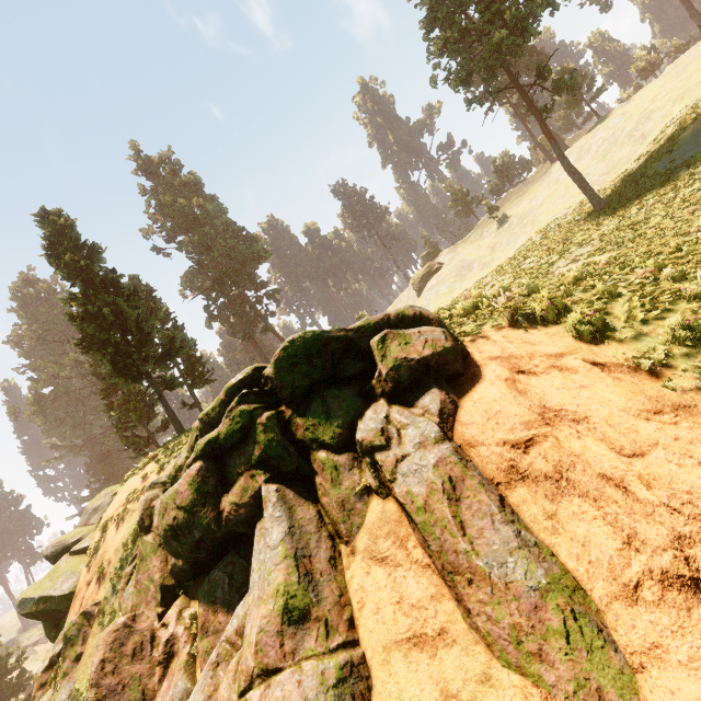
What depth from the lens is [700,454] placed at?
438cm

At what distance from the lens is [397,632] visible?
484 centimetres

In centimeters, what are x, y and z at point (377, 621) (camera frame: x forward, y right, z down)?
(508, 39, 393)

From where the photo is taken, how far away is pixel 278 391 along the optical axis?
756cm

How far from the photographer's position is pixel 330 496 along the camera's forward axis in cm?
657

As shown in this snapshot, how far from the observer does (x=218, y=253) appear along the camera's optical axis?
4606cm

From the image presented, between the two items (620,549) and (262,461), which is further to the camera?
(262,461)

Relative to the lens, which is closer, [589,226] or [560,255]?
[560,255]

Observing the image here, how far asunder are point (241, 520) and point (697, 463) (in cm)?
763

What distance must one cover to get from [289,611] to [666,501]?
17.1 ft

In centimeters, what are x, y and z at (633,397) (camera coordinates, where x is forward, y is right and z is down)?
(536, 433, 71)

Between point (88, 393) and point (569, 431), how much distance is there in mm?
79273

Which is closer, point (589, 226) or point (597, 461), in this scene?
point (597, 461)

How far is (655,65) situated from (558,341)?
83.3m

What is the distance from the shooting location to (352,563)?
230 inches

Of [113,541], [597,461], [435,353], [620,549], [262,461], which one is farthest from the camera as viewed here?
[113,541]

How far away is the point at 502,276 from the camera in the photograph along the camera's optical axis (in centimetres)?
2323

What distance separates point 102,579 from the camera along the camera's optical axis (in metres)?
12.0

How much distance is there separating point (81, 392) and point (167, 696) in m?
73.7

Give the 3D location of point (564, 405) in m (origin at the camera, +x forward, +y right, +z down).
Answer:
(5.60, 3.42, 0.88)

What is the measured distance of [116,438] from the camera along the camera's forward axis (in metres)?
58.0

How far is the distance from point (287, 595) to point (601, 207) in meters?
30.9

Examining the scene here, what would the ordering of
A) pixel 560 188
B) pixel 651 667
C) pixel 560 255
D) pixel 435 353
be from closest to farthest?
pixel 651 667, pixel 435 353, pixel 560 255, pixel 560 188
